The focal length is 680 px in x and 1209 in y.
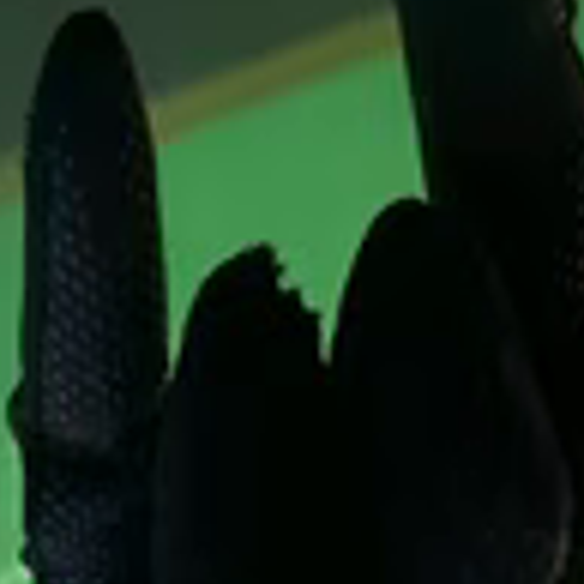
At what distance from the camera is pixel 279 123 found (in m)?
0.86

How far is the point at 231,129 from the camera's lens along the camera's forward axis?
2.798ft

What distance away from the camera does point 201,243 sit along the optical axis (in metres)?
0.84

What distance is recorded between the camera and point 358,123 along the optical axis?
887 millimetres

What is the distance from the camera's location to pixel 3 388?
800 mm
